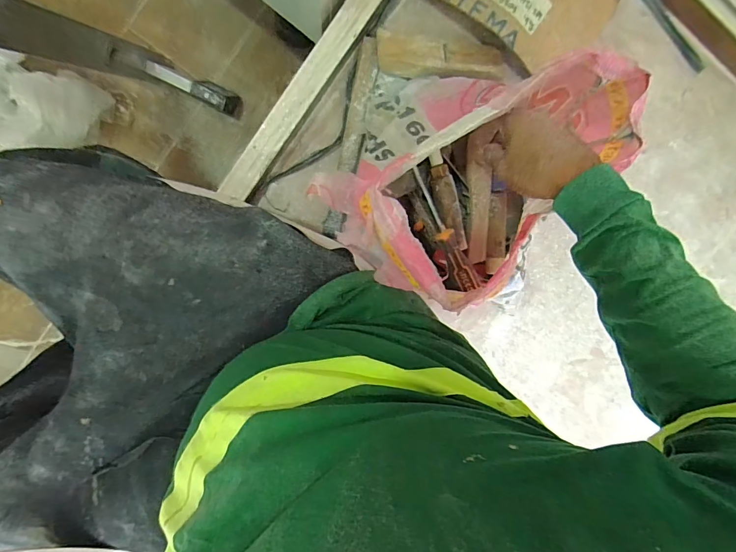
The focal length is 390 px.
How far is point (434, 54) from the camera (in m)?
0.512
